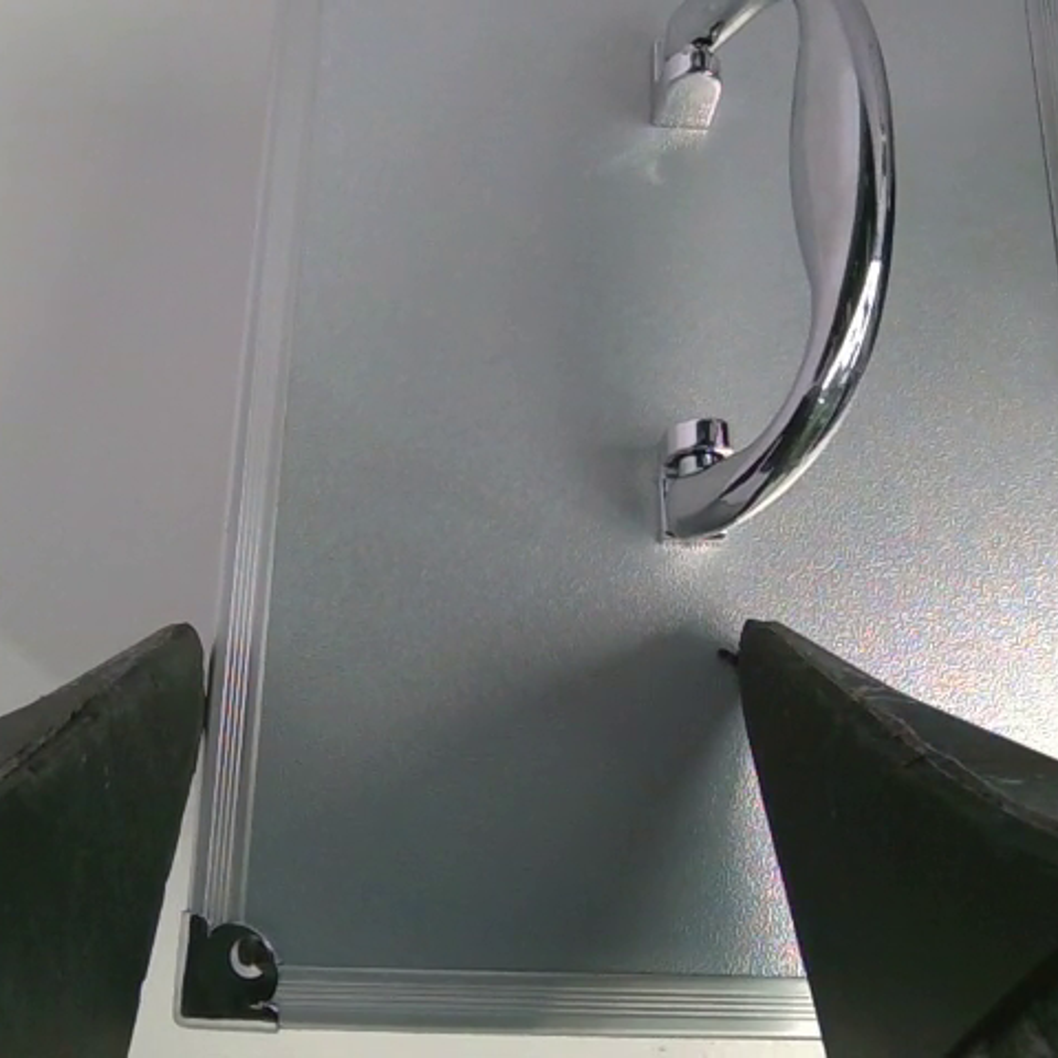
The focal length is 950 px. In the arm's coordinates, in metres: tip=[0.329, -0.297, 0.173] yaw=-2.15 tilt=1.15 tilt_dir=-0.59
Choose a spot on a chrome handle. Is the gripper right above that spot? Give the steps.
Chrome handle: pixel (721, 483)
Spot straight below the gripper: (472, 647)
Gap right in the image ≈ 0.036 m
Gap up in the image ≈ 0.021 m
Image right, in the arm's axes = (cos(yaw), sin(yaw)) = (cos(-2.15), sin(-2.15)) = (-0.547, -0.837)
Image up, in the arm's axes = (-sin(yaw), cos(yaw)) = (0.837, -0.547)
Move = gap right × image right + gap up × image up = 0.036 × (-0.547, -0.837) + 0.021 × (0.837, -0.547) = (-0.002, -0.042) m
Target = tip + move = (0.329, -0.297) + (-0.002, -0.042) = (0.327, -0.339) m
Distance to move = √((-0.002)² + (-0.042)²) = 0.042 m
Lined up (within 0.02 m)? 0.042 ≥ 0.02, so no
